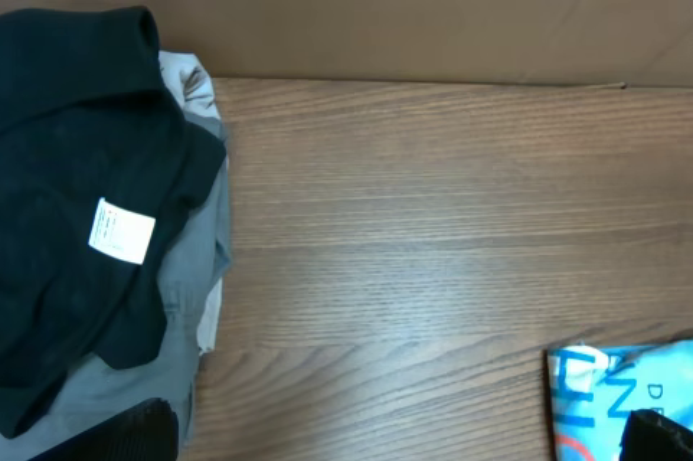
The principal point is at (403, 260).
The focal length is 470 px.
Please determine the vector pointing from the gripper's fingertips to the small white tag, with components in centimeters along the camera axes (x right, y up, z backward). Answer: (-14.6, 5.0, -14.9)
